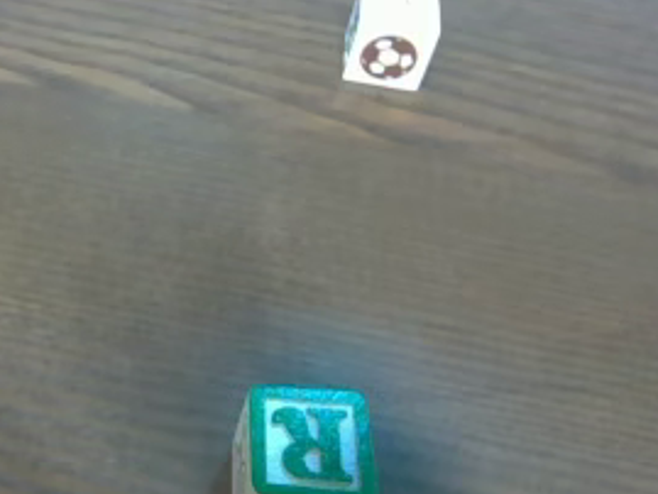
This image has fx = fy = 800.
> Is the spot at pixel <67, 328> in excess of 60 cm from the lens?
no
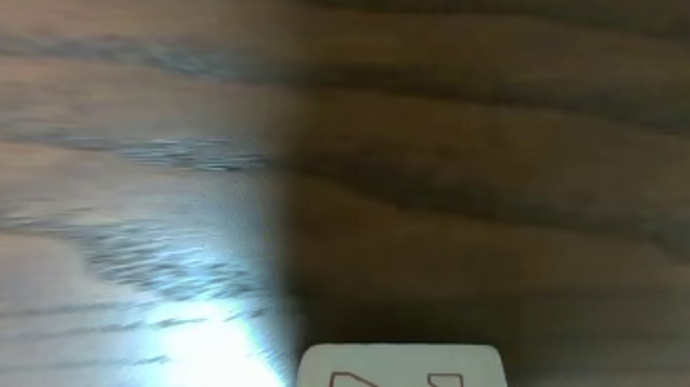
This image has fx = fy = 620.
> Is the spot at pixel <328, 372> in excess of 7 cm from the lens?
yes
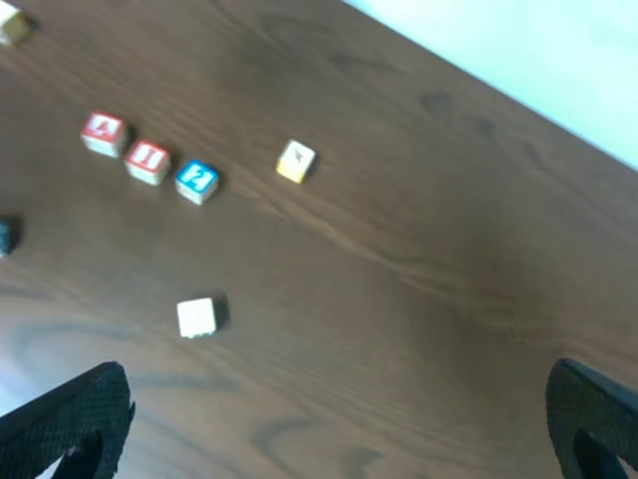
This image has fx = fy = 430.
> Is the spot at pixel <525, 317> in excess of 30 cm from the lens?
yes
